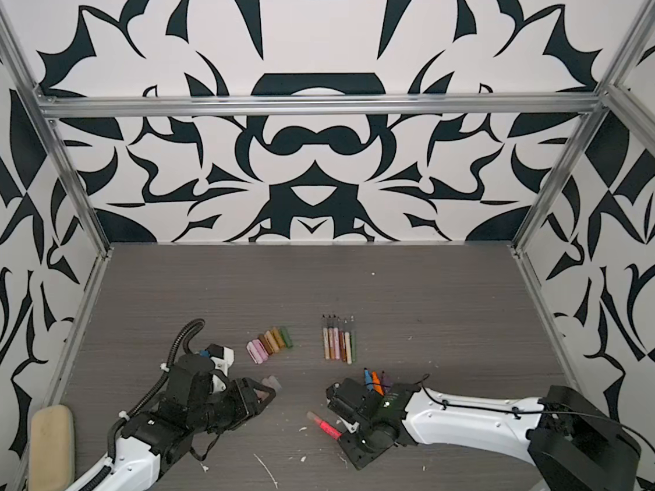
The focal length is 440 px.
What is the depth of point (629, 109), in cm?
84.8
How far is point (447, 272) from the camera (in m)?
1.207
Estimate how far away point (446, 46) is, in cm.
87.4
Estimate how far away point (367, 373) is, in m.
0.972
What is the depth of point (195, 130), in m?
1.009
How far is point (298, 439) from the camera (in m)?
0.890
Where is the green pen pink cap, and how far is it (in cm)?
(354, 341), 102.4 cm
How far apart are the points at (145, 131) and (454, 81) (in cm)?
68.8
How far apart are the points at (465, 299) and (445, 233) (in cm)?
23.0
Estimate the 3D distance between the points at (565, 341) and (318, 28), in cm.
91.9
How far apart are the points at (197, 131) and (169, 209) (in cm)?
25.1
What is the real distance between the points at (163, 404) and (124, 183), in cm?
69.5
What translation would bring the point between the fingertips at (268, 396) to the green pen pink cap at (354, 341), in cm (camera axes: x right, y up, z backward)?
18.8, 7.9, -20.2
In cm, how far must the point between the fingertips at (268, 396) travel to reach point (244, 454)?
14.4
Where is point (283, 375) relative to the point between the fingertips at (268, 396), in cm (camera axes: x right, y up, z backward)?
2.6, 1.0, -15.0
